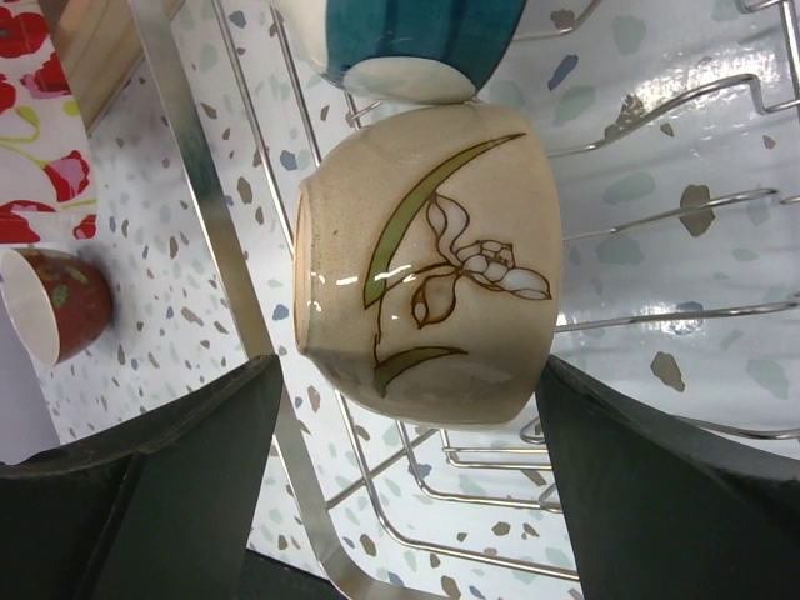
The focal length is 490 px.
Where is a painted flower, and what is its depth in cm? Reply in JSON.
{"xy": [439, 299], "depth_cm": 12.0}
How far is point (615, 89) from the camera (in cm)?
20.0
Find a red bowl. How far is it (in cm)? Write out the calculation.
Location: (56, 306)
Opposite edges: (33, 251), (82, 349)
Apparent size = sqrt((82 - 33)^2 + (349 - 251)^2) = 110 px
True size ≈ 9.8 cm
Depth = focal length * true size / apparent size = 490 * 9.8 / 110 = 43.7 cm
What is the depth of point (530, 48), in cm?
21.3
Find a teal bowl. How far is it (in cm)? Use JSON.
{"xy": [413, 38], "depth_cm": 12.9}
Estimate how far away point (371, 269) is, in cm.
12.3
